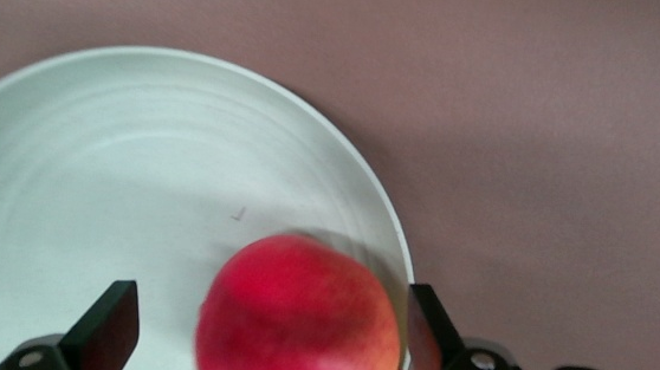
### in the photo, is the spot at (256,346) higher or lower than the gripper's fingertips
lower

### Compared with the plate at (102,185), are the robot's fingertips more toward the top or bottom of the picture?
bottom

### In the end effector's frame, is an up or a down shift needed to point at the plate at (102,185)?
up

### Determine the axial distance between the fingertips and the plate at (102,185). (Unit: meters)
0.047 m

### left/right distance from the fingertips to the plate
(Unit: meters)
left: 0.082 m

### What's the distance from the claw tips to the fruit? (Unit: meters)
0.015 m

